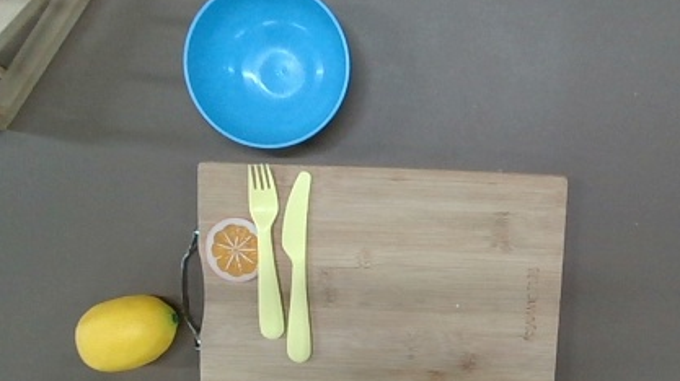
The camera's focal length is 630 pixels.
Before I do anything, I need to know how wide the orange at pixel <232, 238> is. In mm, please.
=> 46 mm.
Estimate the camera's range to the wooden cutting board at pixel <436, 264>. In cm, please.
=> 57.2 cm.
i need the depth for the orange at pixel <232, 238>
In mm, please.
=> 564 mm.
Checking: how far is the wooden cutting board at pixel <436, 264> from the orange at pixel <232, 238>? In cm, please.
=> 18.4 cm.
